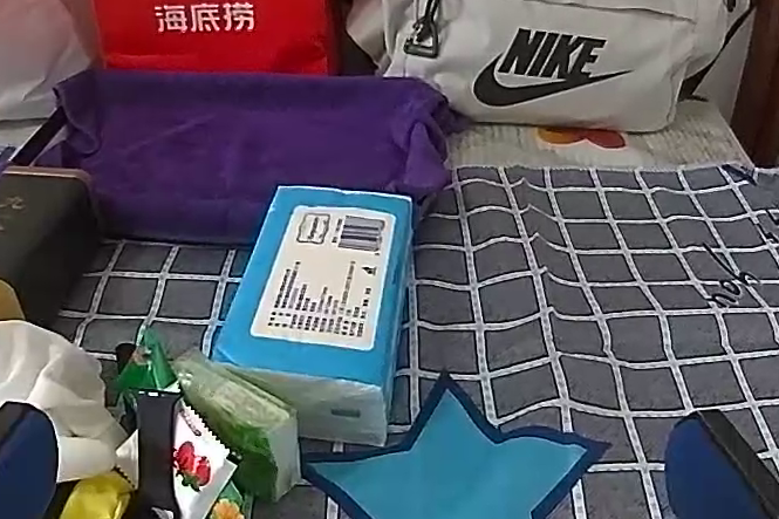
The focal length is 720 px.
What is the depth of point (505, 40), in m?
0.613
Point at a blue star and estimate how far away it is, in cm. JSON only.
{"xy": [452, 504], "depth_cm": 33.7}
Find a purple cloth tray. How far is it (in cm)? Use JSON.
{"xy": [185, 155], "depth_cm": 60.5}
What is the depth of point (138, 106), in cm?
66.1
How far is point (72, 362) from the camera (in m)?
0.363
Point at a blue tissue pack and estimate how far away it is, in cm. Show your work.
Location: (316, 314)
Edges: (234, 302), (401, 323)
Size in pixels = √((401 − 234)² + (323 − 302)²) = 168 px
Physical size ≈ 9.0 cm
Depth = focal length × physical size / size in pixels = 720 × 9.0 / 168 = 38.6 cm
